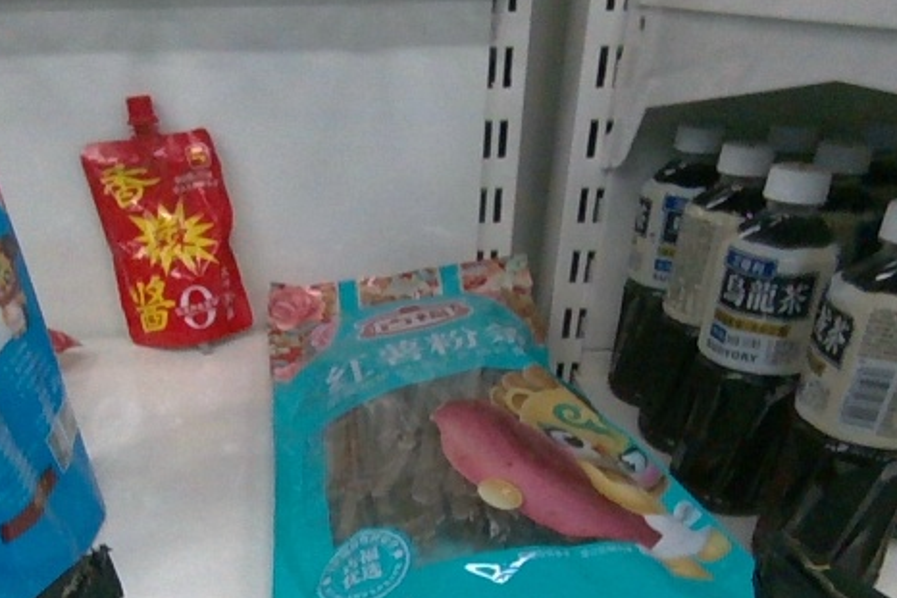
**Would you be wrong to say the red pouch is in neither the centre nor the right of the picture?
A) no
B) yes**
A

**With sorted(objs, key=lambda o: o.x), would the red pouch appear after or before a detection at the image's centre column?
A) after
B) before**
B

